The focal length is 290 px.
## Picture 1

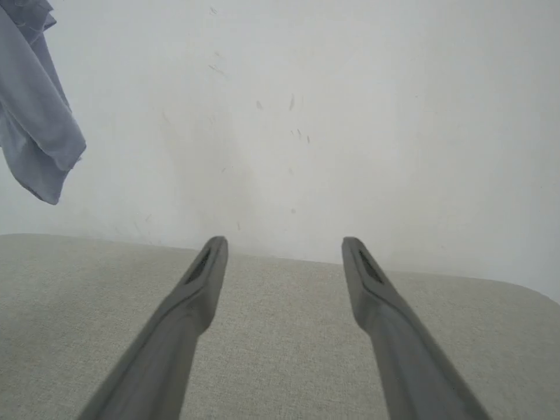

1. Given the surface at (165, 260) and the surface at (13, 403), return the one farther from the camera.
The surface at (165, 260) sits farther back.
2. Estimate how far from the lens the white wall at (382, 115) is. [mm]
About 520 millimeters from the camera.
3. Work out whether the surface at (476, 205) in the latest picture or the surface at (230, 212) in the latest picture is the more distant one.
The surface at (230, 212) in the latest picture is farther.
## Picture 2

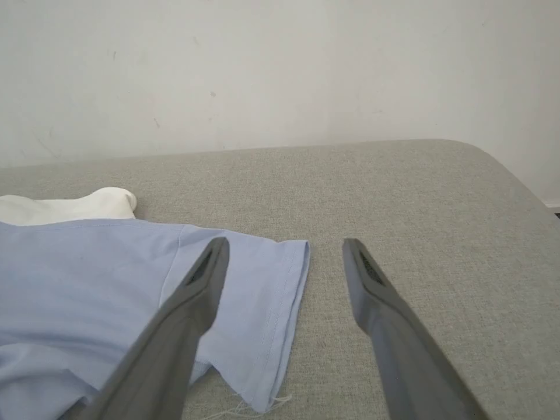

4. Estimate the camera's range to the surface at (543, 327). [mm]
Roughly 214 millimeters from the viewpoint.
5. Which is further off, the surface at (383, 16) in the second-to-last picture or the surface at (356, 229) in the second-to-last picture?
The more distant is the surface at (356, 229) in the second-to-last picture.
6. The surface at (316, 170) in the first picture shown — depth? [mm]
The camera is 580 millimeters from the surface at (316, 170) in the first picture shown.
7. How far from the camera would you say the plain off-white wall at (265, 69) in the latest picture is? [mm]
506 millimeters from the camera.
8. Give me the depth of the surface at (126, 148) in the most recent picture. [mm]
The surface at (126, 148) in the most recent picture sits about 620 millimeters away.
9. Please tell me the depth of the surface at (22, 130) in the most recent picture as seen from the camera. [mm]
592 millimeters or so.
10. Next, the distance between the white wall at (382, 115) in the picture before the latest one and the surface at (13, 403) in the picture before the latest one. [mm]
Straight line: 605 millimeters.
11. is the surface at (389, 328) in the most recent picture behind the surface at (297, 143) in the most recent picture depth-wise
no
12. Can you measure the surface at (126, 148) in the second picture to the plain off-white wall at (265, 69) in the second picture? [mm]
About 343 millimeters apart.
